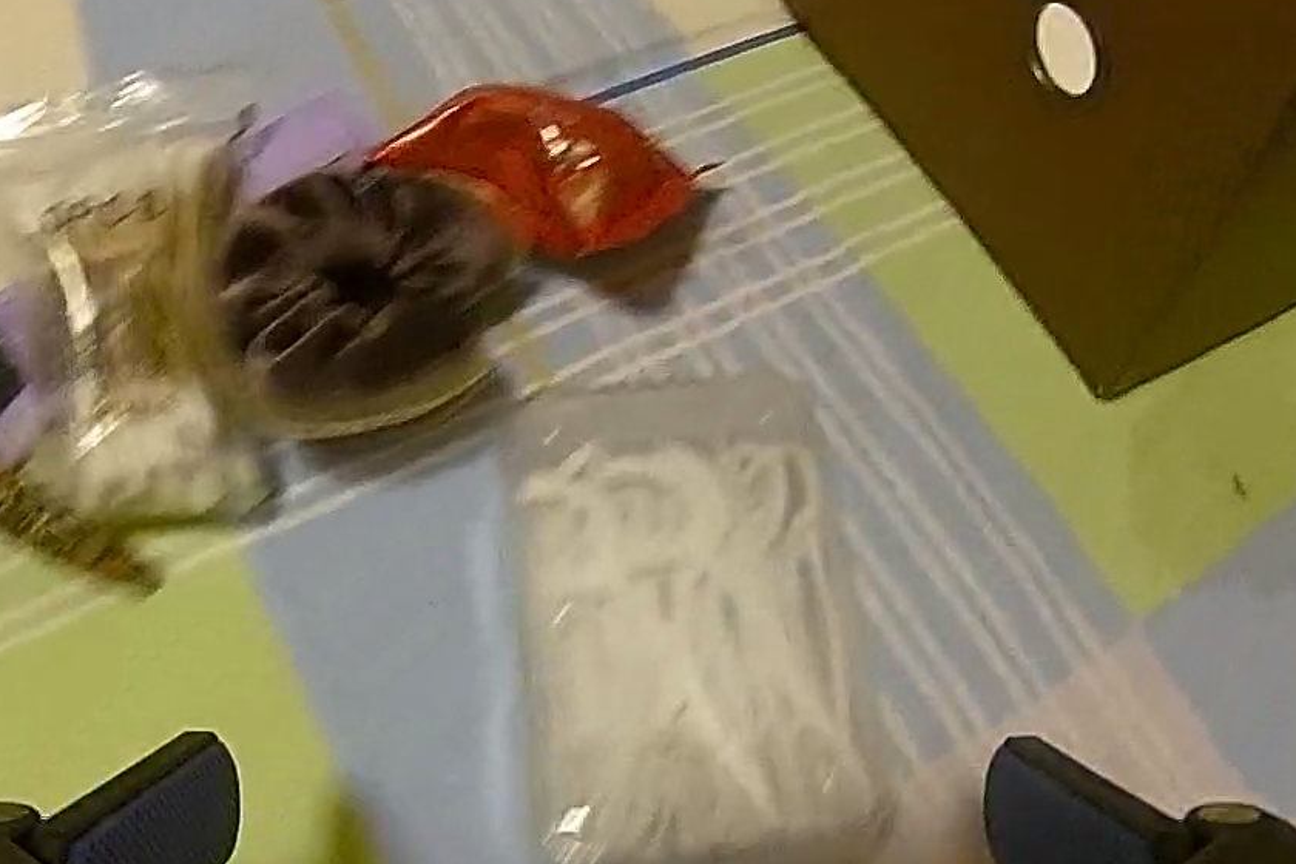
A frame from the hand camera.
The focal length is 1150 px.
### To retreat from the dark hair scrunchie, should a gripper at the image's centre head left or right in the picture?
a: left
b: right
b

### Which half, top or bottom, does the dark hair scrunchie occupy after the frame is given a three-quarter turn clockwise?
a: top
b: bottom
b

